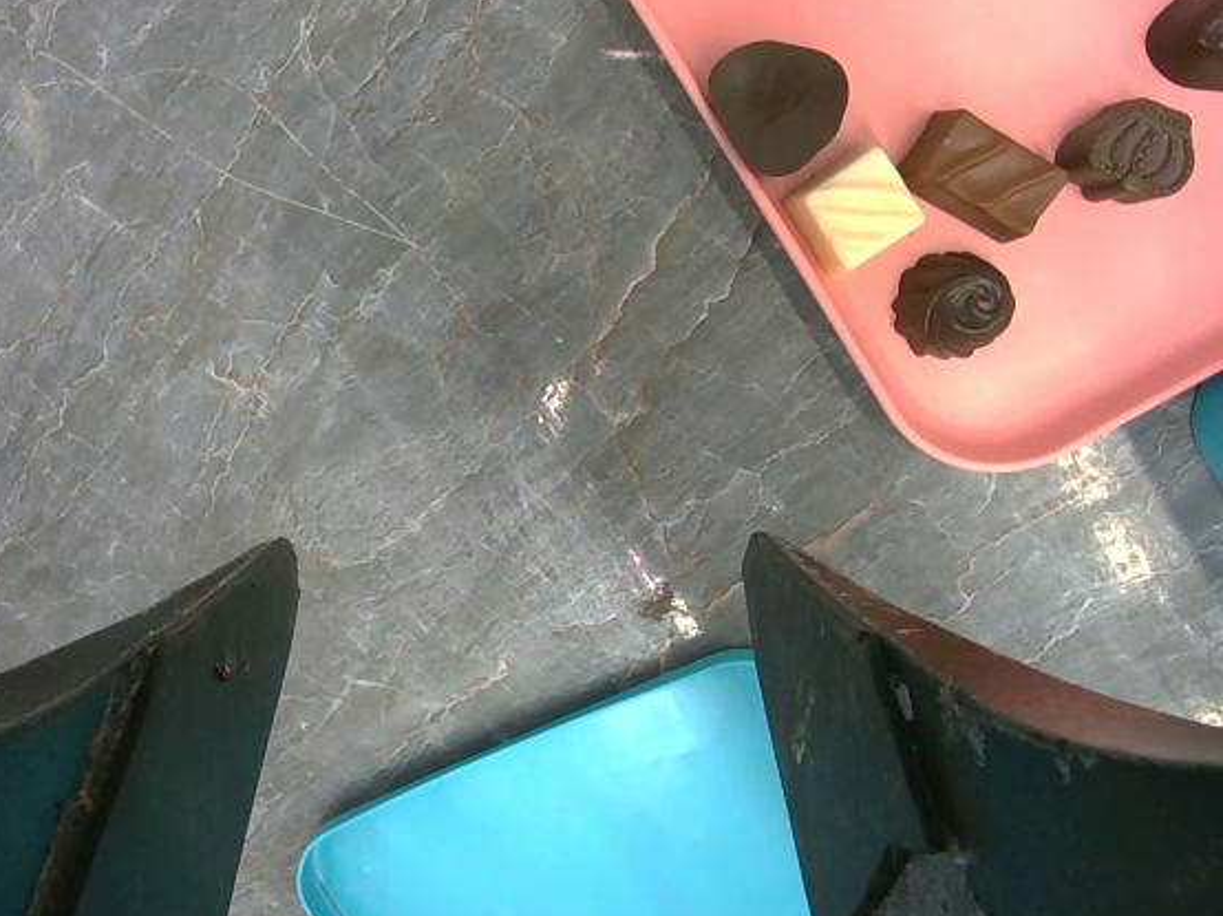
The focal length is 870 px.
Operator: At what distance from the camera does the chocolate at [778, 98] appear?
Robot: 21.1 centimetres
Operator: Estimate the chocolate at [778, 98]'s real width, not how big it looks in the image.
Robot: 3.1 centimetres
